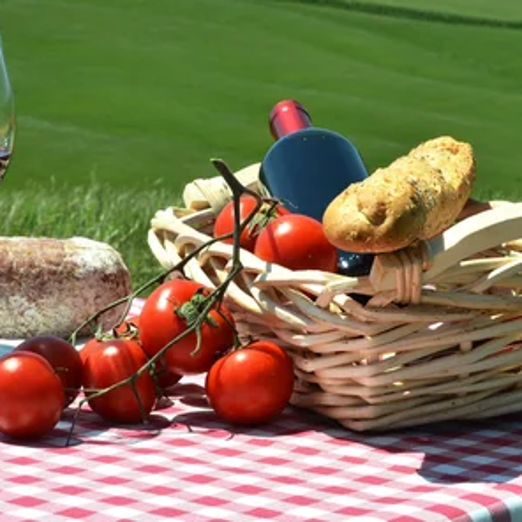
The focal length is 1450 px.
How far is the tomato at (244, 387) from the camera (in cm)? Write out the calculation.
Edges: (205, 382), (294, 382)
Physical size ≈ 13.0 cm
Size in the image = 294 − 205 = 89 px
Depth = focal length × physical size ÷ size in the image = 1450 × 13.0 ÷ 89 = 211.8 cm
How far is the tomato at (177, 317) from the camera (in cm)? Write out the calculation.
Edges: (137, 326), (234, 326)
Physical size ≈ 14.6 cm
Size in the image = 234 − 137 = 97 px
Depth = focal length × physical size ÷ size in the image = 1450 × 14.6 ÷ 97 = 218.2 cm
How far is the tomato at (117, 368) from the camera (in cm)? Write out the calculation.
Edges: (118, 338), (118, 423)
Physical size ≈ 12.5 cm
Size in the image = 423 − 338 = 85 px
Depth = focal length × physical size ÷ size in the image = 1450 × 12.5 ÷ 85 = 213.2 cm
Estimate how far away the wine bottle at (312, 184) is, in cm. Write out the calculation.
Edges: (276, 103), (367, 273)
Physical size ≈ 32.8 cm
Size in the image = √((367 − 276)² + (273 − 103)²) = 193 px
Depth = focal length × physical size ÷ size in the image = 1450 × 32.8 ÷ 193 = 246.4 cm
